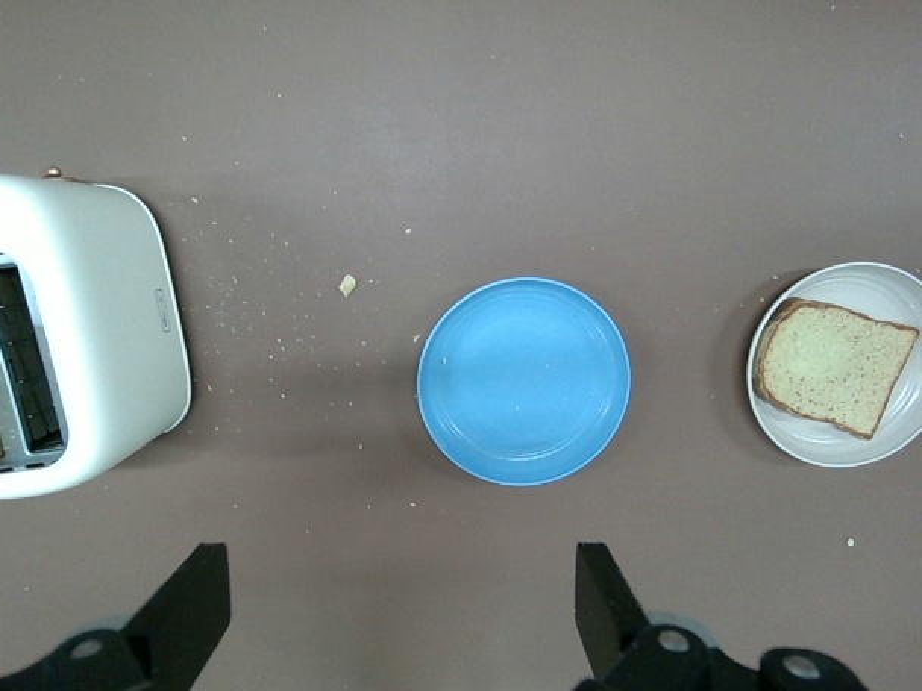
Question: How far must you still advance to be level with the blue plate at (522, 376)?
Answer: Roughly 0.399 m.

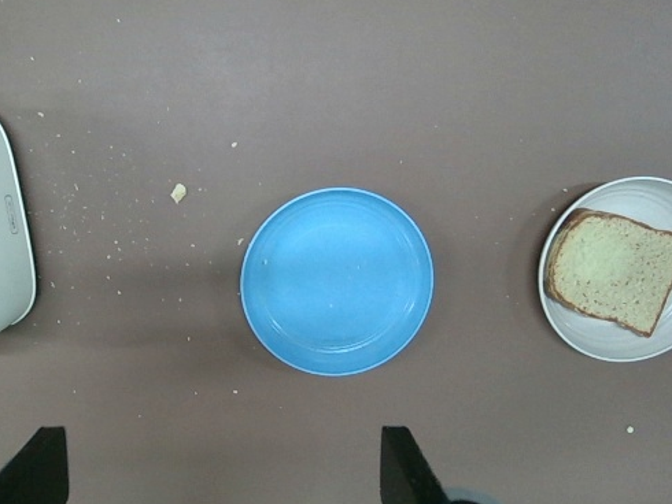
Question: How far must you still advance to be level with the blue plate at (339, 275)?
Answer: Roughly 0.399 m.

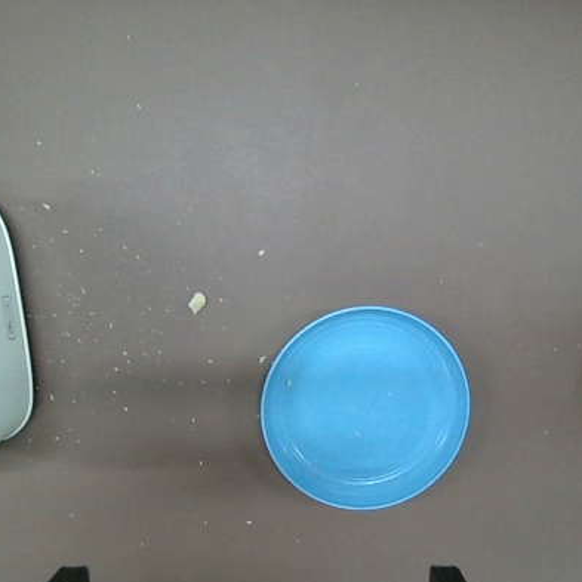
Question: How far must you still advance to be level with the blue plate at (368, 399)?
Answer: Roughly 0.395 m.

